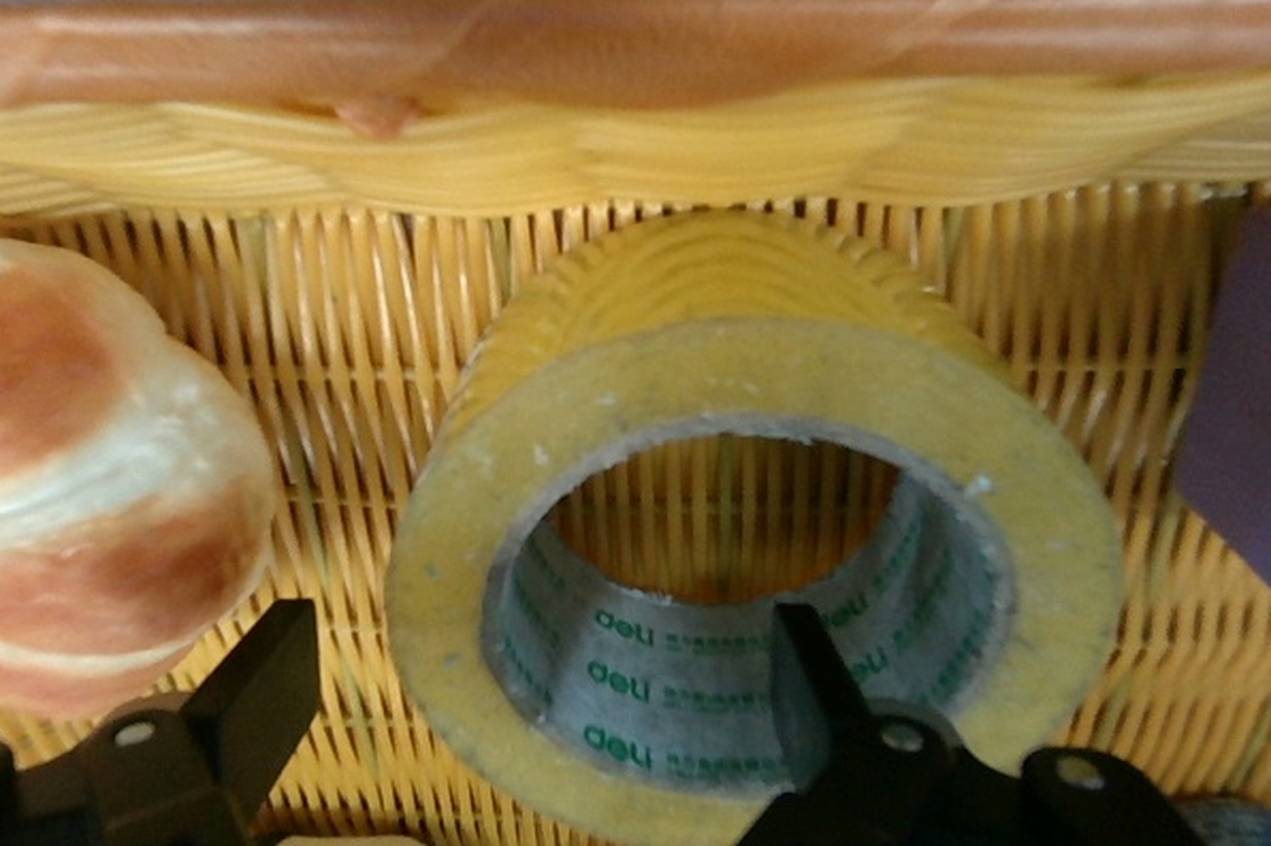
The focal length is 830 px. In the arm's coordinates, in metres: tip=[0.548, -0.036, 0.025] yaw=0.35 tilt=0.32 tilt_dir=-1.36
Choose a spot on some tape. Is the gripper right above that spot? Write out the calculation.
Tape: at (604, 702)
Spot straight below the gripper: (543, 655)
Error right in the picture ≈ 0.013 m
Error up in the picture ≈ -0.004 m
Picture right, in the arm's axes = (cos(yaw), sin(yaw)) = (cos(0.35), sin(0.35)) = (0.939, 0.343)
Picture up, in the arm's axes = (-sin(yaw), cos(yaw)) = (-0.343, 0.939)
Move = error right × picture right + error up × picture up = 0.013 × (0.939, 0.343) + (-0.004) × (-0.343, 0.939) = (0.014, 0.001) m
New position = tip + move = (0.548, -0.036) + (0.014, 0.001) = (0.562, -0.035) m
Length of the move = √(0.014² + 0.001²) = 0.014 m
Lined up (within 0.02 m)? 0.014 < 0.02, so yes
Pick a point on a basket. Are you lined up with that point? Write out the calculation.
Basket: at (325, 180)
Spot straight below the gripper: (543, 655)
Error right in the picture ≈ -0.031 m
Error up in the picture ≈ 0.094 m
Picture right, in the arm's axes = (cos(yaw), sin(yaw)) = (cos(0.35), sin(0.35)) = (0.939, 0.343)
Picture up, in the arm's axes = (-sin(yaw), cos(yaw)) = (-0.343, 0.939)
Move = error right × picture right + error up × picture up = -0.031 × (0.939, 0.343) + 0.094 × (-0.343, 0.939) = (-0.061, 0.078) m
New position = tip + move = (0.548, -0.036) + (-0.061, 0.078) = (0.487, 0.042) m
Length of the move = √((-0.061)² + 0.078²) = 0.099 m
Lined up (within 0.02 m)? 0.099 ≥ 0.02, so no
